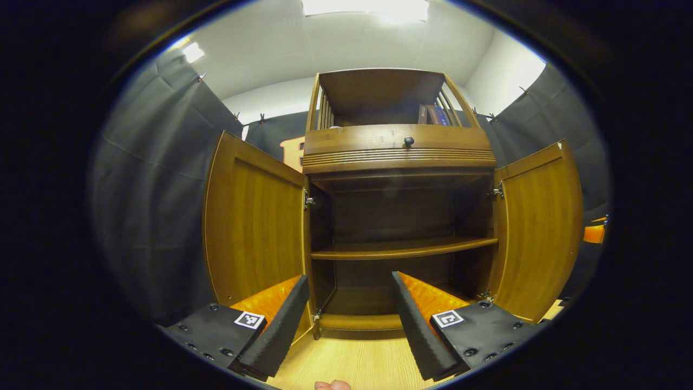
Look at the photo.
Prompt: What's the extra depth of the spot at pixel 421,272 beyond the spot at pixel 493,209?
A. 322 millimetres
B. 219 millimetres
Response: A

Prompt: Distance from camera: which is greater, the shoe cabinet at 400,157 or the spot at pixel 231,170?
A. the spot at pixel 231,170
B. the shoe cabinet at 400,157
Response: B

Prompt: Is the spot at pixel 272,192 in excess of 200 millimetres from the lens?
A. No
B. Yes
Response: B

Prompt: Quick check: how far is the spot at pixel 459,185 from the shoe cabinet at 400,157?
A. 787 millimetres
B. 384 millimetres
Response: B

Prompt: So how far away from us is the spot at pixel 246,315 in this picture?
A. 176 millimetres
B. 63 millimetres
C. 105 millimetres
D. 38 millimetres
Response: B

